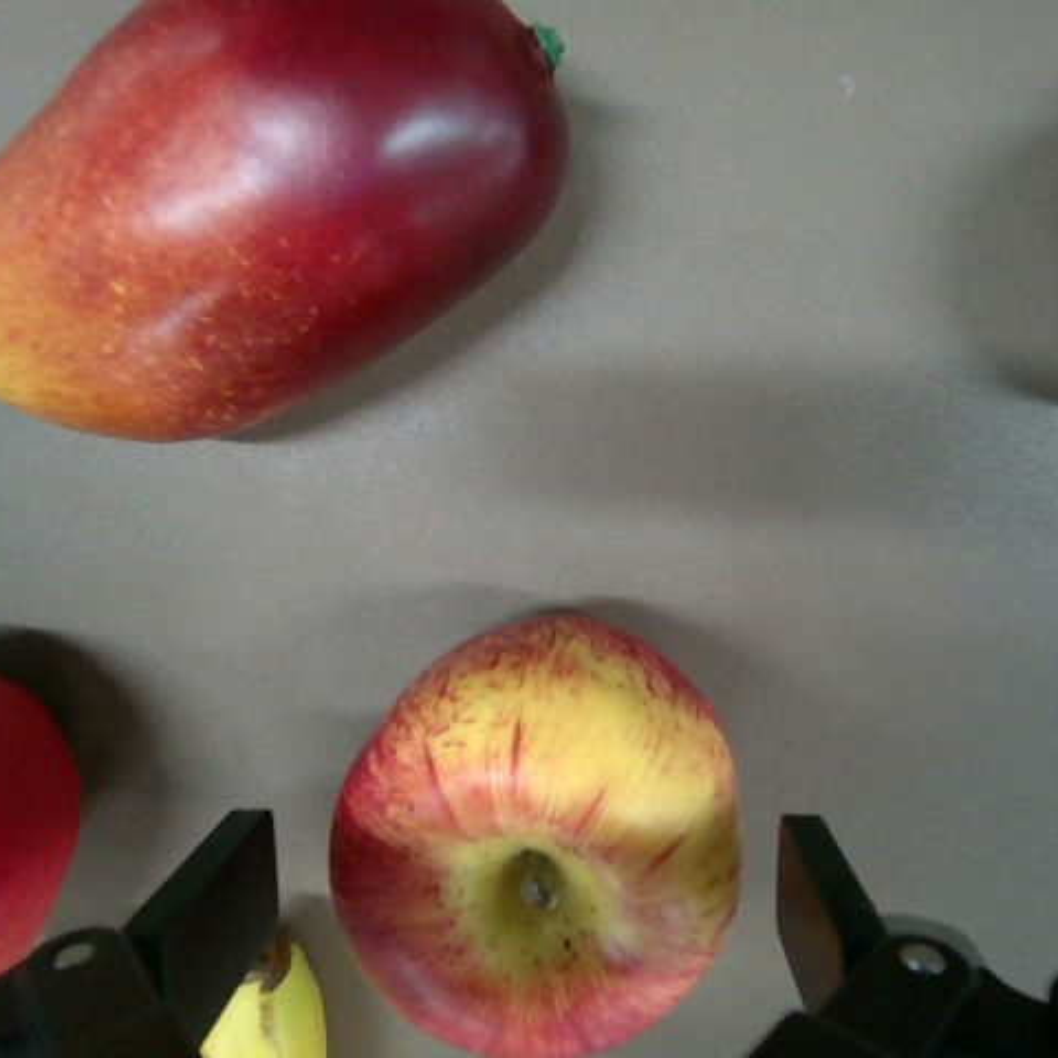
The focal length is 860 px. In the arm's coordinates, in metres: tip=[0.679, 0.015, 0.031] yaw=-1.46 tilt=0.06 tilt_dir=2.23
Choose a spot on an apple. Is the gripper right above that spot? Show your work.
Apple: pixel (534, 867)
Spot straight below the gripper: (526, 861)
Error right in the image ≈ 0.004 m
Error up in the image ≈ 0.011 m
Image right, in the arm's axes = (cos(yaw), sin(yaw)) = (cos(-1.46), sin(-1.46)) = (0.111, -0.994)
Image up, in the arm's axes = (-sin(yaw), cos(yaw)) = (0.994, 0.111)
Move = error right × image right + error up × image up = 0.004 × (0.111, -0.994) + 0.011 × (0.994, 0.111) = (0.011, -0.003) m
Goal = tip + move = (0.679, 0.015) + (0.011, -0.003) = (0.690, 0.012) m
Length of the move = √(0.011² + (-0.003)²) = 0.011 m
Lined up (within 0.02 m)? 0.011 < 0.02, so yes
